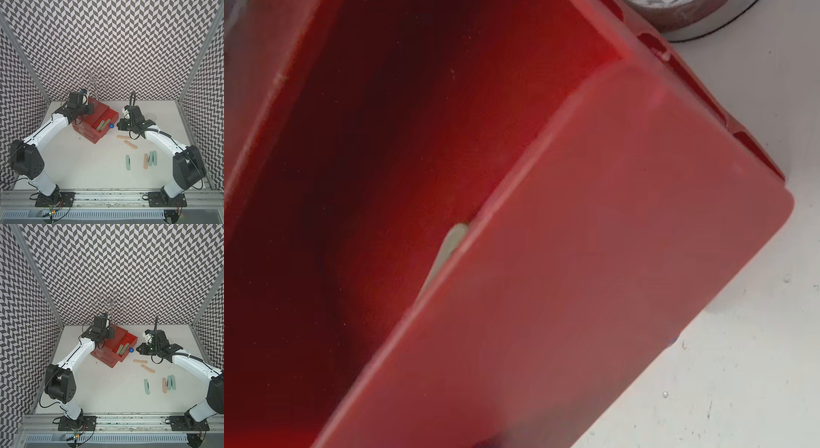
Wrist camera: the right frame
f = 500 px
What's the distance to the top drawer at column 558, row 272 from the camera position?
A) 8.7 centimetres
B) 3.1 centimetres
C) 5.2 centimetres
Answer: A)
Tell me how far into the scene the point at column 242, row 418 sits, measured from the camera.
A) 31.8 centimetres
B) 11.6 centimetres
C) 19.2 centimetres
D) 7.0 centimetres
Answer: C)
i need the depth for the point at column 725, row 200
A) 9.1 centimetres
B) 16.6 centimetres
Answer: A)
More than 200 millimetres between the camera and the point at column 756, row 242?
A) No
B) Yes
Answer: A)
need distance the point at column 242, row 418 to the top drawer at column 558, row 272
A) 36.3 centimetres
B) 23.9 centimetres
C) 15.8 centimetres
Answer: C)
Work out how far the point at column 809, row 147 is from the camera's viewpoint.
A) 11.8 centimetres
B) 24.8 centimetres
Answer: B)
